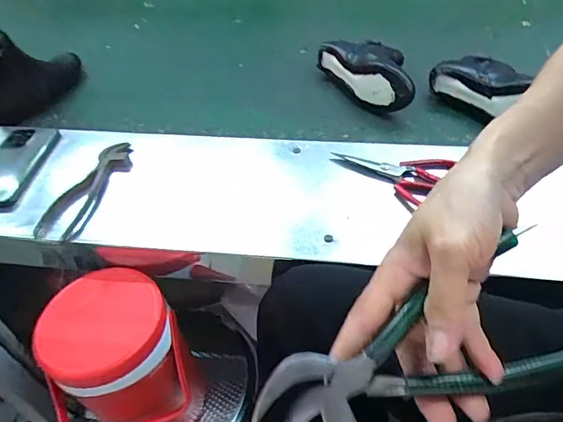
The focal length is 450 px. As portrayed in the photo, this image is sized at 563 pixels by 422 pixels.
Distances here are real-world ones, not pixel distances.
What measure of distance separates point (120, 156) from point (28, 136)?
18.8 cm

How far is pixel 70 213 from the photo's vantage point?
62.6 centimetres

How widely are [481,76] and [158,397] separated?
687 mm

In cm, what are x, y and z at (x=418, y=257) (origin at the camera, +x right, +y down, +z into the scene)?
(7.7, 2.6, 24.8)

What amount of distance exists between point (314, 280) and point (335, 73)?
477 millimetres

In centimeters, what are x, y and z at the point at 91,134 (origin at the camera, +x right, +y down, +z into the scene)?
(-30.0, -12.2, 74.2)

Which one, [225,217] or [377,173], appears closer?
[377,173]

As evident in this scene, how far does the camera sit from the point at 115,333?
1.713 ft

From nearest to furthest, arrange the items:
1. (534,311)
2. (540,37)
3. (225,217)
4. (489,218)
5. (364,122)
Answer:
(489,218) < (534,311) < (225,217) < (364,122) < (540,37)

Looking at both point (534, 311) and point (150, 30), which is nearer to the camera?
point (534, 311)

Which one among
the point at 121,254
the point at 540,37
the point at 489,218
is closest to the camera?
the point at 489,218

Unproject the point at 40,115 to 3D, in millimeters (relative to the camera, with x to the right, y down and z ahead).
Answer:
(-441, -176, 867)

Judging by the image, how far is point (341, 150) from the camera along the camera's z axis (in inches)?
25.75

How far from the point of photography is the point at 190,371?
732 mm

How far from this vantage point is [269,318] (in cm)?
49.6

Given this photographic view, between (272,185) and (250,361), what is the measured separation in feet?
0.97

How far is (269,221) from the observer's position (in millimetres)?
672

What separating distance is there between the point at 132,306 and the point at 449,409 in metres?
0.41

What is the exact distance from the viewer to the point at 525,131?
0.27 metres

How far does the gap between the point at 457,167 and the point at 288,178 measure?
1.339 feet

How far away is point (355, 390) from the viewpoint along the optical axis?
9.42 inches

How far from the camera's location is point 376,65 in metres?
0.75
